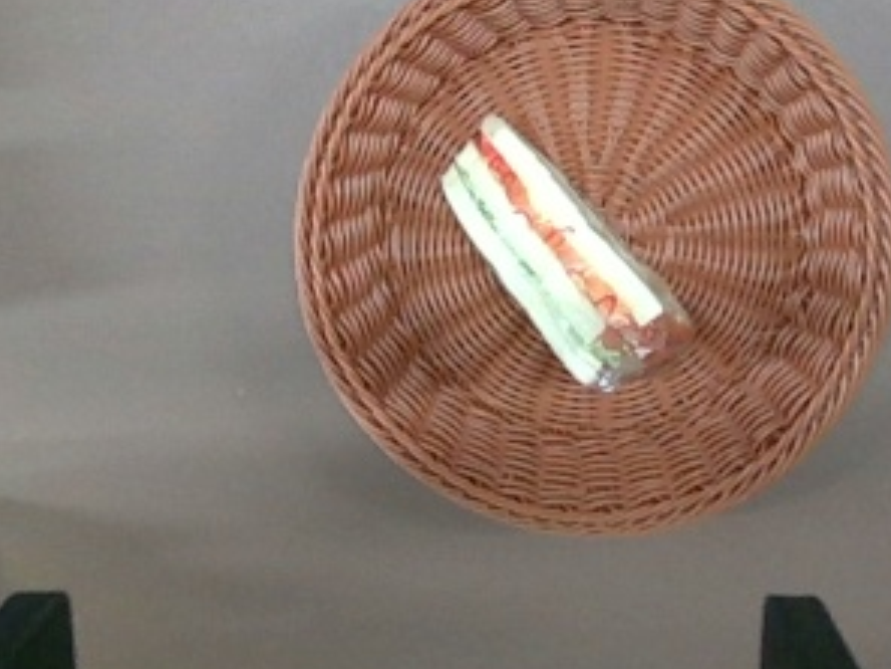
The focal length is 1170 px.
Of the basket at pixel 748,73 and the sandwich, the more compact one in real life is the sandwich.
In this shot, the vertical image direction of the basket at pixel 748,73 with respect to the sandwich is up.
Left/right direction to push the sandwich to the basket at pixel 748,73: right.
